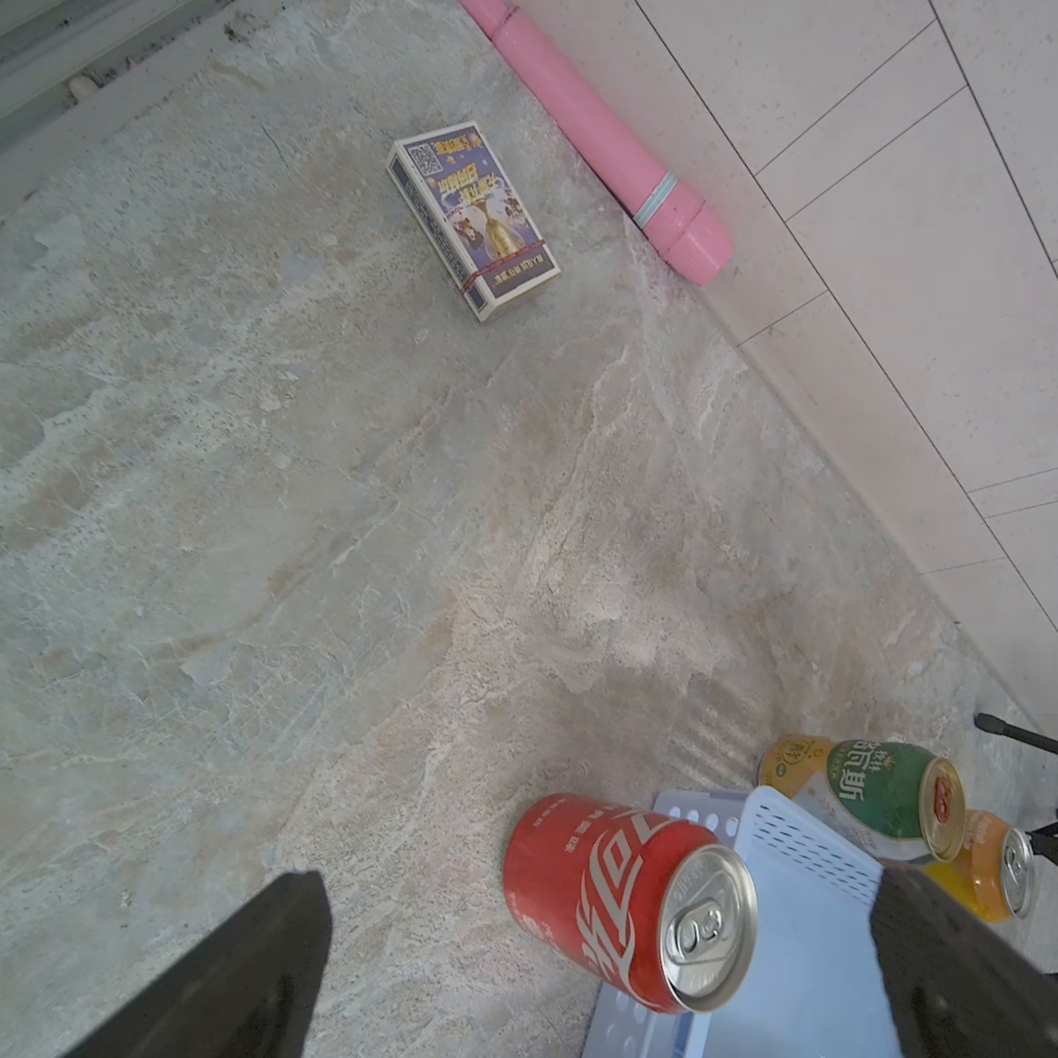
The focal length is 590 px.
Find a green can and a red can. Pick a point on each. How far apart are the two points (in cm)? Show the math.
Green can: pixel (884, 791), depth: about 33.7 cm
Red can: pixel (631, 890), depth: about 21.8 cm
Offset across the image: about 15.1 cm
Depth offset = 33.7 - 21.8 = 11.9 cm
Total distance = sqrt(offset across the image^2 + depth offset^2) = sqrt(15.1^2 + 11.9^2) = 19.2 cm
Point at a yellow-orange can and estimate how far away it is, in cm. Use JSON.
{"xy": [990, 872], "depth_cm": 37.2}
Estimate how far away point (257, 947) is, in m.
0.075
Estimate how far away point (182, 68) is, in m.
0.261
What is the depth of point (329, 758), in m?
0.253
